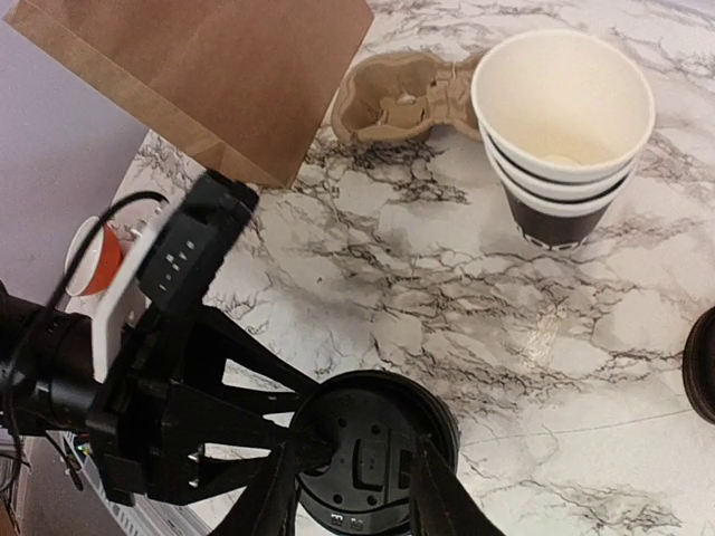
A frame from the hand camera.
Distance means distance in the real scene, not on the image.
how far is it pixel (34, 144) to pixel (170, 261)

58.5 cm

Between pixel (34, 144) and pixel (170, 261), which is at greater depth?

Pixel (34, 144)

Could you estimate how far pixel (466, 187) is from the camera?

30.6 cm

From the camera's viewpoint, is pixel (30, 341) closer in than pixel (674, 246)?

Yes

How far from the camera would you say pixel (389, 131) is?

30.3 cm

What is the distance between the camera and pixel (302, 68)?

35.0 cm

How far is pixel (466, 187) away from pixel (674, 246)?

17.9 cm

